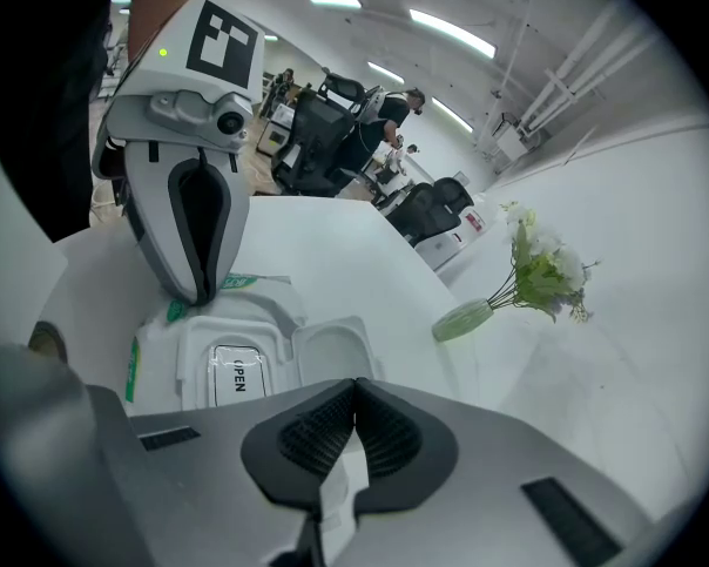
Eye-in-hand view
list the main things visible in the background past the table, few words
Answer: office chairs, a person, ceiling lights
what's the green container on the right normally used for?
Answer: It's a vase, used for holding flowers.
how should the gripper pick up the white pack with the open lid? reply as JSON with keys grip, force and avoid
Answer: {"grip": "by the sides of the pack", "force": "gentle", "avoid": "pulling on the open lid"}
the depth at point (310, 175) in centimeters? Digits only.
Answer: 124.5
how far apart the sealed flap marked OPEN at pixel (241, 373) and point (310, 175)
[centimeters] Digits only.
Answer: 148.9
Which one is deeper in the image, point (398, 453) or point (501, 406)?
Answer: point (501, 406)
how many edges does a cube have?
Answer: 12 edges
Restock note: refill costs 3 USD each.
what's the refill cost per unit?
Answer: 3 USD
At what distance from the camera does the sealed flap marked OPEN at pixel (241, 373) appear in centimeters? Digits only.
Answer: 8.3
